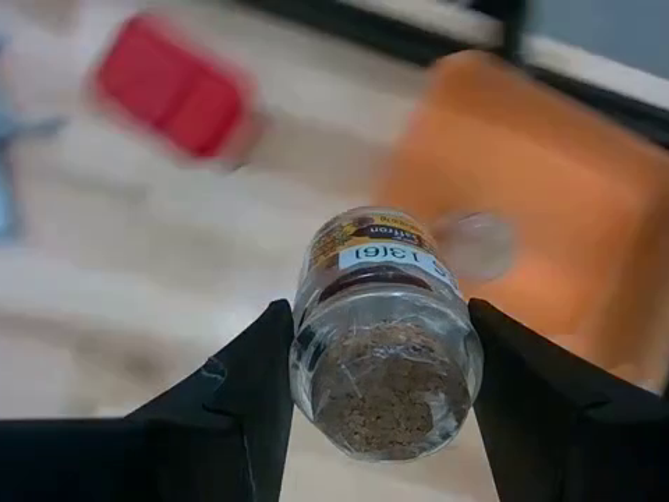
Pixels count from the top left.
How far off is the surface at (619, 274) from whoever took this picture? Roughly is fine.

approx. 31cm

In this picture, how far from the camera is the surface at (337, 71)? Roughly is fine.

approx. 29cm

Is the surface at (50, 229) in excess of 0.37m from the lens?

no

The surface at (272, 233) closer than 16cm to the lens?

no

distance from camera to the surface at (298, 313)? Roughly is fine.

approx. 10cm

